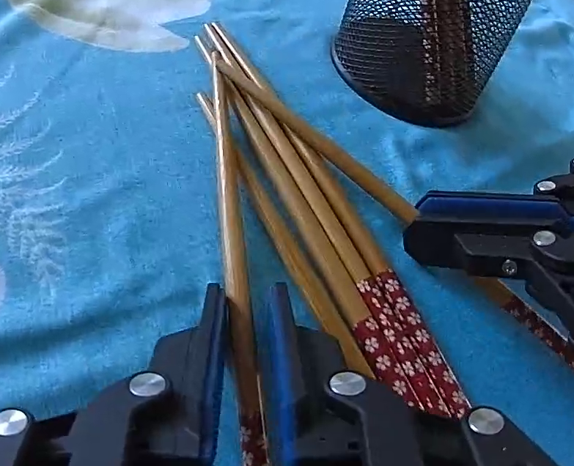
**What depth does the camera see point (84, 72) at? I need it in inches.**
6.8in.

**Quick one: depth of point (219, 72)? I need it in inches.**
7.2in.

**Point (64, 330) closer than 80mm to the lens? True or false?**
False.

